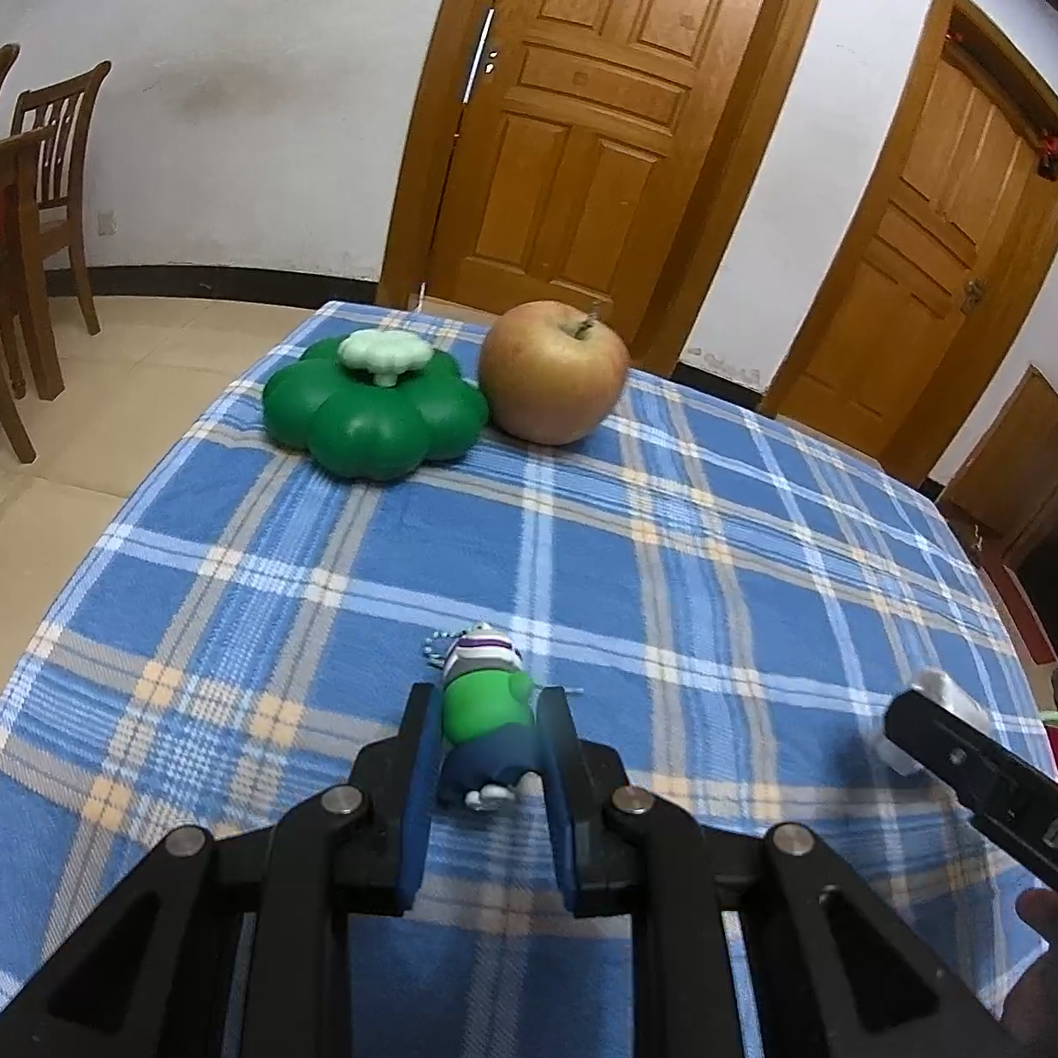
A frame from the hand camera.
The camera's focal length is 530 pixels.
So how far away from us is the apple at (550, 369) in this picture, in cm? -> Around 20.7 cm
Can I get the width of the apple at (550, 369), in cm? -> Around 6.4 cm
